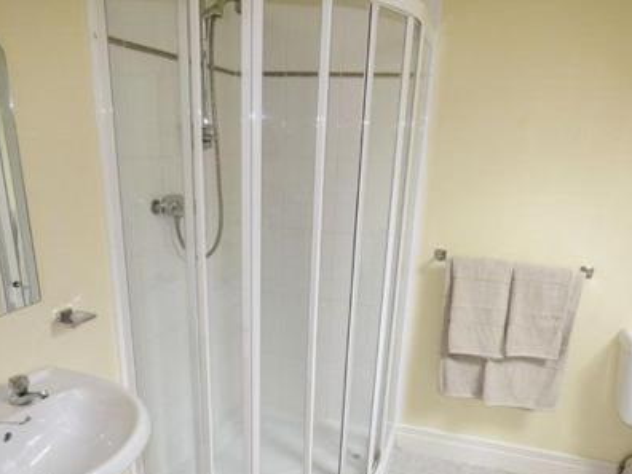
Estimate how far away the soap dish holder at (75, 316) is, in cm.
145.6
